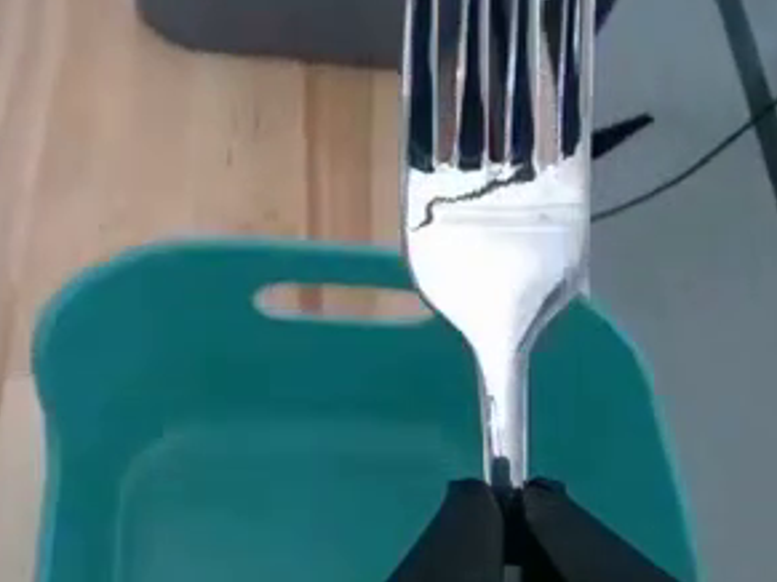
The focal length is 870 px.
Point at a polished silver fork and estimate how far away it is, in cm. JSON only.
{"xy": [495, 68], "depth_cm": 11.4}
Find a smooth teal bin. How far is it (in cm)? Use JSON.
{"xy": [121, 548], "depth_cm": 23.1}
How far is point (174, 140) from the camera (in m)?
0.300
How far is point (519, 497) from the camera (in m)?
0.101
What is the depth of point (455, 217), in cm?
11.3
